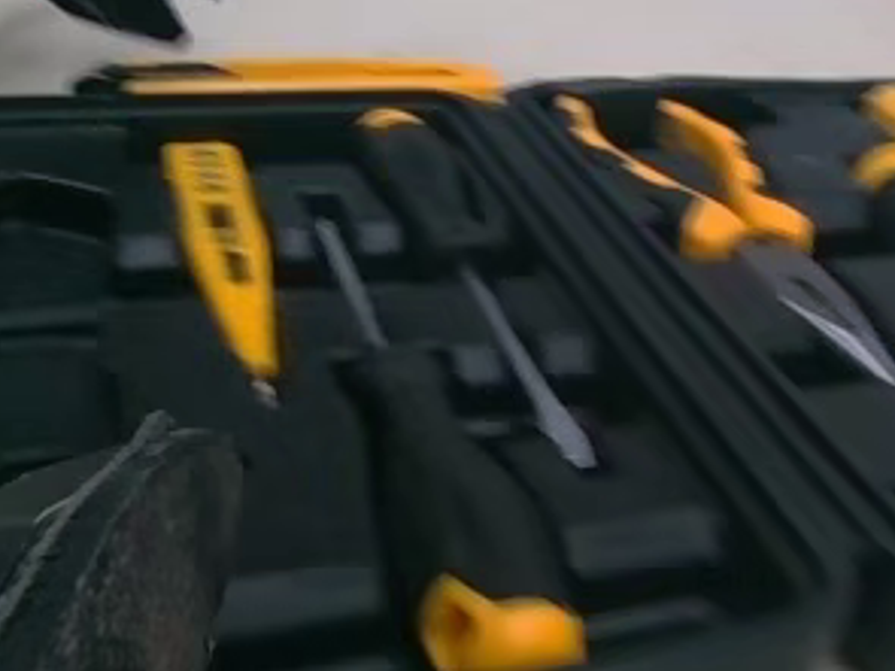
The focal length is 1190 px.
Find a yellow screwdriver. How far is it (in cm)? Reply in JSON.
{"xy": [222, 232], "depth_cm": 27.6}
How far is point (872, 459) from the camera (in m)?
0.216
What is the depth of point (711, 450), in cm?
21.4
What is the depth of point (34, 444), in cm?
21.2
